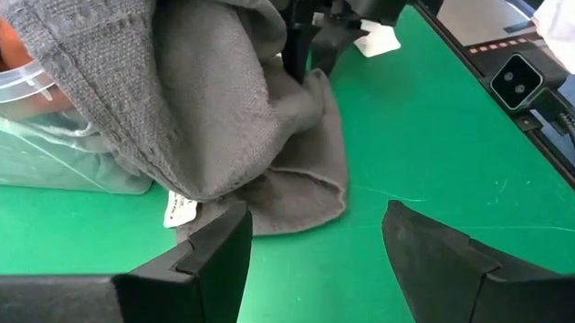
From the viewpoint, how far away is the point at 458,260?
0.063 meters

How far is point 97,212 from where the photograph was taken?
27.0 centimetres

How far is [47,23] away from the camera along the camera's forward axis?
134mm

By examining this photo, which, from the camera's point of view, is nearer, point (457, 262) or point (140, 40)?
point (457, 262)

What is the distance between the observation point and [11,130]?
19.2 centimetres

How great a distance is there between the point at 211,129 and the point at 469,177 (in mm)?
241

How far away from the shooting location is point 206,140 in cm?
20.2

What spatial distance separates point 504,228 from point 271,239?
200 mm

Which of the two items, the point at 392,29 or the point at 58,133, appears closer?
the point at 58,133

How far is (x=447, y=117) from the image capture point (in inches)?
12.61

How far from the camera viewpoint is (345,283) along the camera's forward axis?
0.229 m

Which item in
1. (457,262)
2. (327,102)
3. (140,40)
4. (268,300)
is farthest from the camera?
(327,102)

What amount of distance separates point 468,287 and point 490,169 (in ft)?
0.900

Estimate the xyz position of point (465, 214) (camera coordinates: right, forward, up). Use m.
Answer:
(0.158, 0.258, -0.047)

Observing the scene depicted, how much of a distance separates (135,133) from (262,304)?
0.152m

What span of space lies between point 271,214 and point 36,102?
0.177 metres

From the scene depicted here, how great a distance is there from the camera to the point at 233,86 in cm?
20.0

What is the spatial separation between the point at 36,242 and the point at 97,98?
19.2 cm

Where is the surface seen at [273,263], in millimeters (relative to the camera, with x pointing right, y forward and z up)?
(-12, 239, -83)

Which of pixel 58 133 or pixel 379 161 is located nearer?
pixel 58 133

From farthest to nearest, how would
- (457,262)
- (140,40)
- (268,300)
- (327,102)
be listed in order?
(327,102), (268,300), (140,40), (457,262)

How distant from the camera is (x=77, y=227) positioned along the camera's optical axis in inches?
10.33

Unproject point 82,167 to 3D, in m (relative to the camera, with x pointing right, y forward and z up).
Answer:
(-0.164, 0.235, -0.005)
